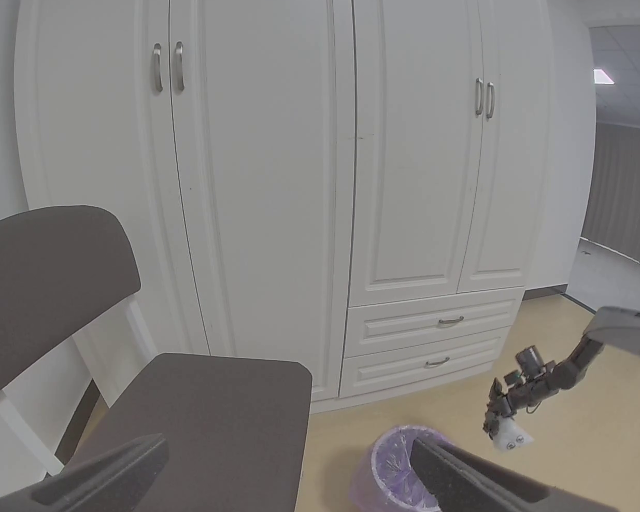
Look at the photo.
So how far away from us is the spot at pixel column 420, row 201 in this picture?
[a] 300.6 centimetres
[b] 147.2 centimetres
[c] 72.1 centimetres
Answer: [c] 72.1 centimetres
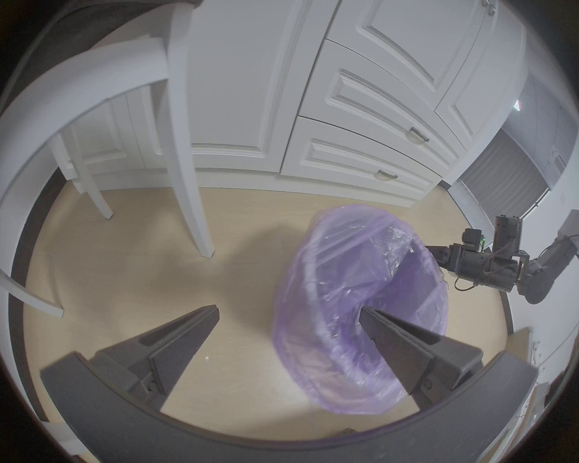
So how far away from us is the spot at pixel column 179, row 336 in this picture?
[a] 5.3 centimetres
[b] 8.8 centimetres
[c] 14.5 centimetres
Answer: [a] 5.3 centimetres
